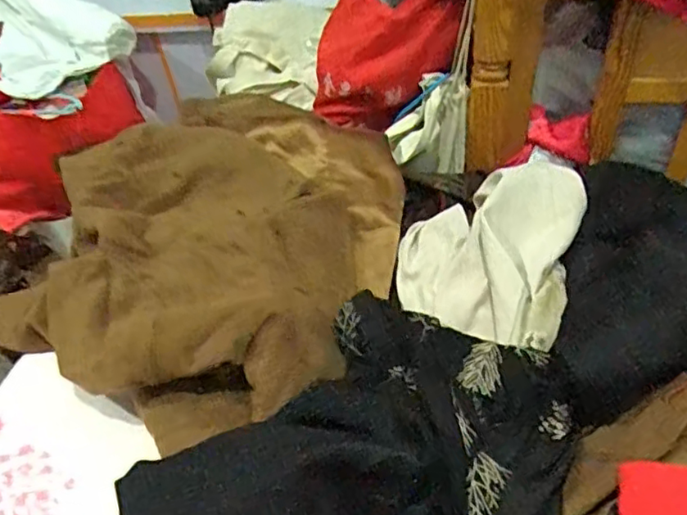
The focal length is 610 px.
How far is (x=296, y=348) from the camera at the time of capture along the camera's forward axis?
0.562 metres

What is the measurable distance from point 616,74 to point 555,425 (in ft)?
1.353

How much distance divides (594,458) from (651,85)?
440mm

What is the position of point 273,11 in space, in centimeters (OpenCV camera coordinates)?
(-11.3, -39.8, 98.3)

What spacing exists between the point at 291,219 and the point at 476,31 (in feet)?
0.951

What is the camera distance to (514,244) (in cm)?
57.3

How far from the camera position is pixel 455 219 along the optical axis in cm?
64.1

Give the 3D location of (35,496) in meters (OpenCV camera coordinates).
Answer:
(-0.296, 0.230, 0.592)

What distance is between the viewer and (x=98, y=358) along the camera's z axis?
0.591 metres

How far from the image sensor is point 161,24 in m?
1.141

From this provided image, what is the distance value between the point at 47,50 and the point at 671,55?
124.5 centimetres

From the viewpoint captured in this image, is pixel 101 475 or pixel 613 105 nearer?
pixel 101 475

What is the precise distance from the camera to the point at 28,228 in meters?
1.358

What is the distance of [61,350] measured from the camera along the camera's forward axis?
0.621 metres

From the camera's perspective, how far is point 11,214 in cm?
132.3

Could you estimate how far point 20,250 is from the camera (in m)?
1.399

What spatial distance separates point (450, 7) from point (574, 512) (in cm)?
51.8

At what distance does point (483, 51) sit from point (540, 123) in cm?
11.3

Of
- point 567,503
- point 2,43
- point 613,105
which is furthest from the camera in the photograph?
point 2,43

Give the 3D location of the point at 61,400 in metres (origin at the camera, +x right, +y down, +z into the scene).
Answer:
(-0.307, 0.156, 0.668)

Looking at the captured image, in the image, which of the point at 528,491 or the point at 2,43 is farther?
the point at 2,43

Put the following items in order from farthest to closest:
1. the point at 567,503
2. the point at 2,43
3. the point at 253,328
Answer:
the point at 2,43 > the point at 253,328 > the point at 567,503

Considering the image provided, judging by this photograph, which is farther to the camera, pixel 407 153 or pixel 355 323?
pixel 407 153
